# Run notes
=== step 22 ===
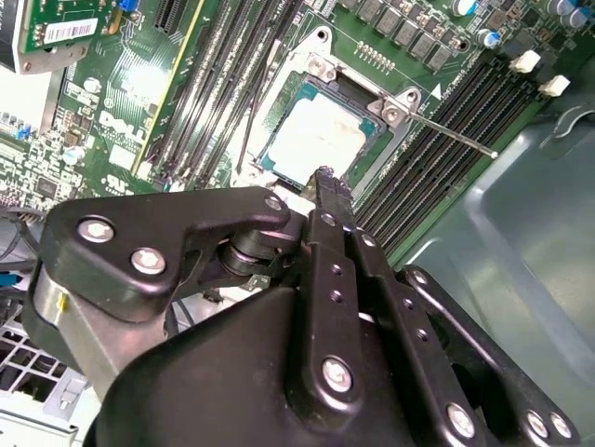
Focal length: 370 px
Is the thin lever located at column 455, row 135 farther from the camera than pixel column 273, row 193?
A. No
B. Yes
B

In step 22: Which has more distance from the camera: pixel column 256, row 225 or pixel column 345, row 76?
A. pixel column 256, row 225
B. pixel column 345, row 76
B

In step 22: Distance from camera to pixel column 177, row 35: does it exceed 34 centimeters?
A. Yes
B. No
B

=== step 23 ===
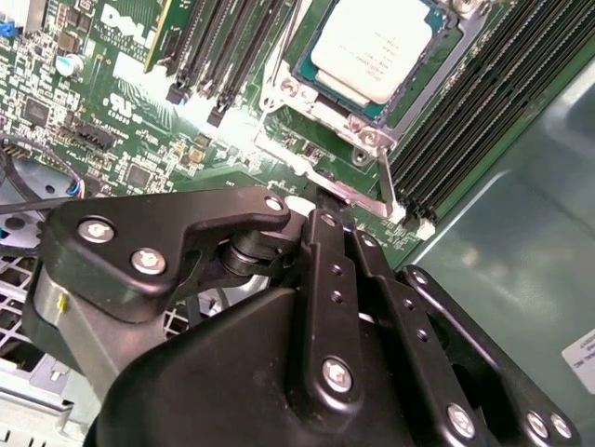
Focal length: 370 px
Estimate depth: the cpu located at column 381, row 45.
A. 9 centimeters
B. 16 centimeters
B

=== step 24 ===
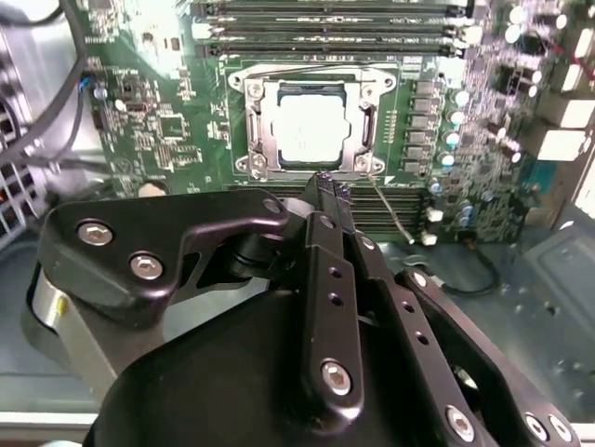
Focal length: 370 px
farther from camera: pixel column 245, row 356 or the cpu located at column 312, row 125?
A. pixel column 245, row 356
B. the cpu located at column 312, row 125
B

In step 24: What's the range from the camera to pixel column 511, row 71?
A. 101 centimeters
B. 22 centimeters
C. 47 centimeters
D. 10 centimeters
B

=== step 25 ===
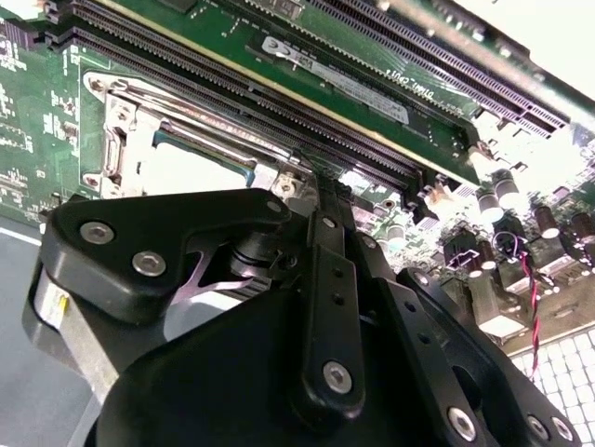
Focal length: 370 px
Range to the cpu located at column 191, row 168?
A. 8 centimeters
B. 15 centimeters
B

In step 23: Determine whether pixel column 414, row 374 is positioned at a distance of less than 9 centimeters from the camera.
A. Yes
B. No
A

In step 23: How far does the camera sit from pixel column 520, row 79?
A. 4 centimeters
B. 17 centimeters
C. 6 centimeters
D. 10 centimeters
B

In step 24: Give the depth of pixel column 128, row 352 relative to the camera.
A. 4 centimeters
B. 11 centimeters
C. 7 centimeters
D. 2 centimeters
C

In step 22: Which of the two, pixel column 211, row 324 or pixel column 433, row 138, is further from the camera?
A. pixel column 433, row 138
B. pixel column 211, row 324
A

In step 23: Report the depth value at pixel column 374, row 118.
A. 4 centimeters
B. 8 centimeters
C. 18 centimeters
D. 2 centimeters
C

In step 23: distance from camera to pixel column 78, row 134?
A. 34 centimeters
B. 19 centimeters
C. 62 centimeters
B

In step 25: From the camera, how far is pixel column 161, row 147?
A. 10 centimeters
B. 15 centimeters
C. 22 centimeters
B

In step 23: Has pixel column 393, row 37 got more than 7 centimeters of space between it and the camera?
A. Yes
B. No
A

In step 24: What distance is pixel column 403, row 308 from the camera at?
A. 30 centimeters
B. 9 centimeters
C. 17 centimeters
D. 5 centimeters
B

